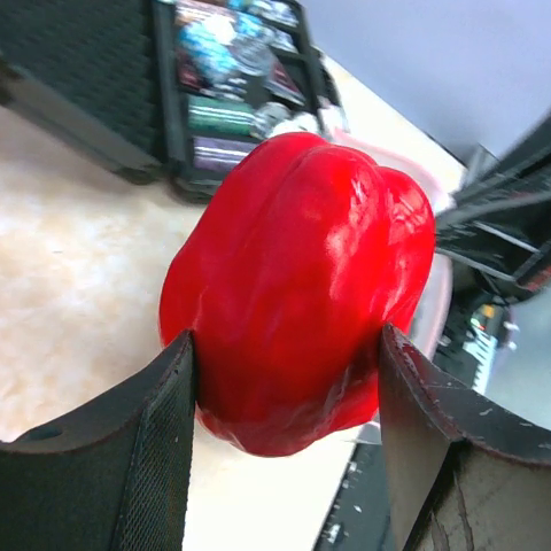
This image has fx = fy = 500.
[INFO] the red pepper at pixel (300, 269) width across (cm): 6.1
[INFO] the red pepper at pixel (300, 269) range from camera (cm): 12.2
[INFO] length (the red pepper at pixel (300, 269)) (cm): 8.9
